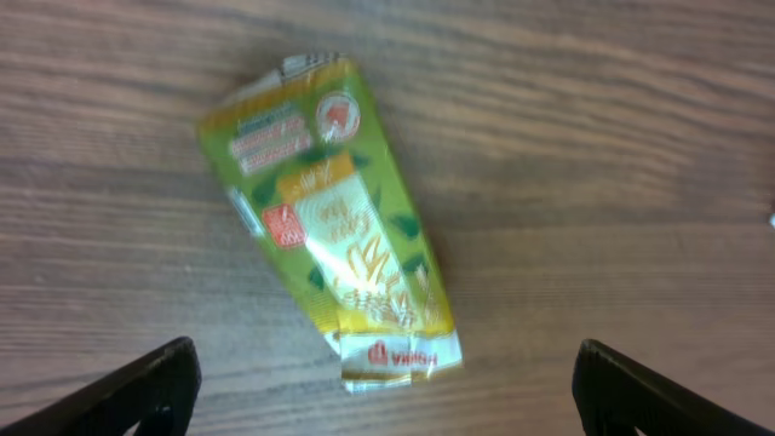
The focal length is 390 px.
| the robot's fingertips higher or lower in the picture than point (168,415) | higher |
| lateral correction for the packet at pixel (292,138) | left 0.030 meters |
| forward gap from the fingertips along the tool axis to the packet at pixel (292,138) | 0.055 meters |
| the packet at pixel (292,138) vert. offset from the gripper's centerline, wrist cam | up 0.041 meters |
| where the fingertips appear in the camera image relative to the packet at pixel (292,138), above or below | below |
